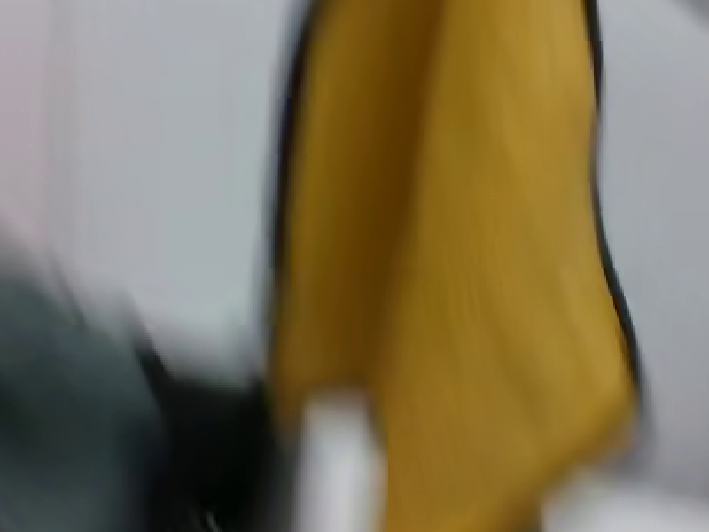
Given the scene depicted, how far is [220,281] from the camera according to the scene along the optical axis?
752 millimetres

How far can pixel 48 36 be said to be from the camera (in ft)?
1.931

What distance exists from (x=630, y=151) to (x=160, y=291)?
0.450m

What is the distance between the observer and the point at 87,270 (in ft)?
2.063

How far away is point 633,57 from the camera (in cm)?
92.0

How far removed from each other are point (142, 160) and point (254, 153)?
0.128 meters

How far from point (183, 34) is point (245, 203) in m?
0.135

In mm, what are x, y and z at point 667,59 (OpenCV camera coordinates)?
(267, -177, 918)

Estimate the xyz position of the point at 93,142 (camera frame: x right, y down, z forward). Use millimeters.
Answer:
(-150, -71, 625)

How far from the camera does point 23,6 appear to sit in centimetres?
57.1

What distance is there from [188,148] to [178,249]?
6.6 cm

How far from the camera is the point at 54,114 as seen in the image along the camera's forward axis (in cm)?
59.8

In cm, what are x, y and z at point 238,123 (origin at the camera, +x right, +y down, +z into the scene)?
(-8.1, -10.0, 75.4)

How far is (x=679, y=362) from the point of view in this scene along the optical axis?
3.107ft

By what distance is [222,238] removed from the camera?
0.748 m

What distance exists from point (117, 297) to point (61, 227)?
0.209ft

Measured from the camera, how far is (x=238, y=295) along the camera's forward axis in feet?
2.519
